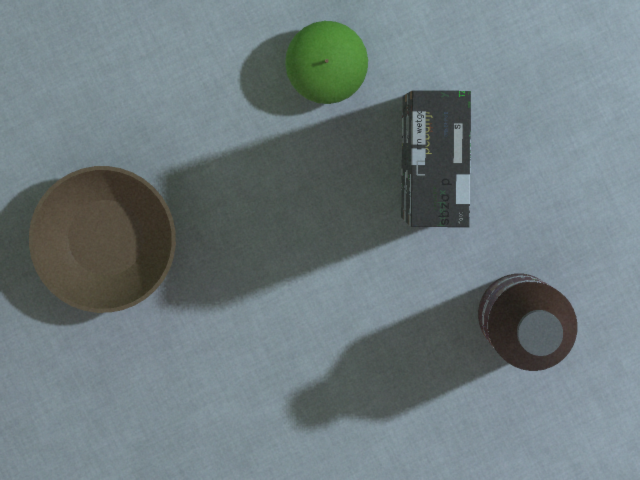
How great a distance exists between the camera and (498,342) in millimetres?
1670

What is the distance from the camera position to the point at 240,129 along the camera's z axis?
179.9 cm

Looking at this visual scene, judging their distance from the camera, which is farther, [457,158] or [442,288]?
[442,288]

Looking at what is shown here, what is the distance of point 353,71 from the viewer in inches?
68.82

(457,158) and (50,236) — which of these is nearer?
(457,158)

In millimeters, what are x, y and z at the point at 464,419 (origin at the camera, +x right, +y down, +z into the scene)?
(108, 134, 1808)

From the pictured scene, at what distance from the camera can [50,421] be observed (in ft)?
5.933

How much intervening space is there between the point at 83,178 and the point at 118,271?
2.99 inches

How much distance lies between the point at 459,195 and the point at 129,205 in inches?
11.93

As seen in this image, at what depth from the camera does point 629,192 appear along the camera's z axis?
180.1 cm

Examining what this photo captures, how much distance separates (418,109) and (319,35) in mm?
171

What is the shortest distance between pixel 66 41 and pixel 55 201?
0.120m

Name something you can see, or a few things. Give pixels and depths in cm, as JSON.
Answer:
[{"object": "box", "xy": [436, 158], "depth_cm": 160.2}]

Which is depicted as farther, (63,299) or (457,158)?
(63,299)

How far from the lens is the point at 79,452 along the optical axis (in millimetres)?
1809

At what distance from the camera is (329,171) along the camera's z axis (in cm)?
180.1

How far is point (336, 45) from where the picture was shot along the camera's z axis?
1743 millimetres

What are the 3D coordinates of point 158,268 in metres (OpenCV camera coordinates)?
(-0.119, 0.021, 1.782)
